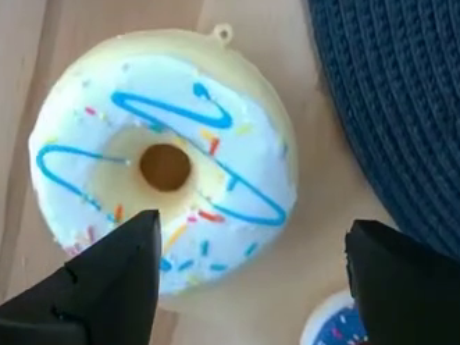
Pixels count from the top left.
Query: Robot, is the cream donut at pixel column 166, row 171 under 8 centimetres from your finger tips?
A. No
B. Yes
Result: B
